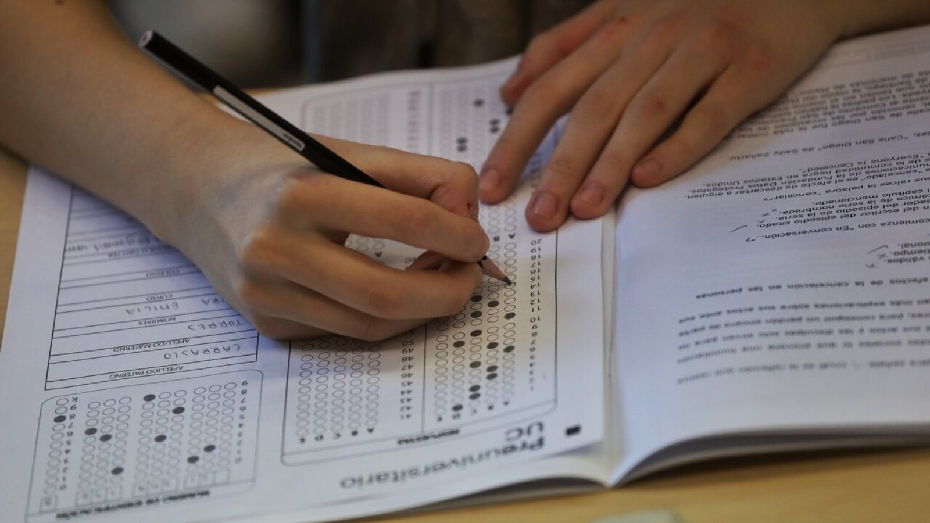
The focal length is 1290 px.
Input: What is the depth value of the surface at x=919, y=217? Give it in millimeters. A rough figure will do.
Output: 490 mm
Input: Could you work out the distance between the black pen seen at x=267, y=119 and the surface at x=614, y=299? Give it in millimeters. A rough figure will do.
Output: 151 mm
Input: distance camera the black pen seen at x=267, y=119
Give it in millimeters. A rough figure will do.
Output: 456 mm
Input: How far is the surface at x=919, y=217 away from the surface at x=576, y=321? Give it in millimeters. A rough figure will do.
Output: 136 mm
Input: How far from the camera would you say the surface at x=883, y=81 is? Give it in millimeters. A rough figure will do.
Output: 572 mm
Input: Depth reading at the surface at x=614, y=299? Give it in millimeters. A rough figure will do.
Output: 502 mm
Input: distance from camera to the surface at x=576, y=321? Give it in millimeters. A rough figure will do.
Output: 492 mm
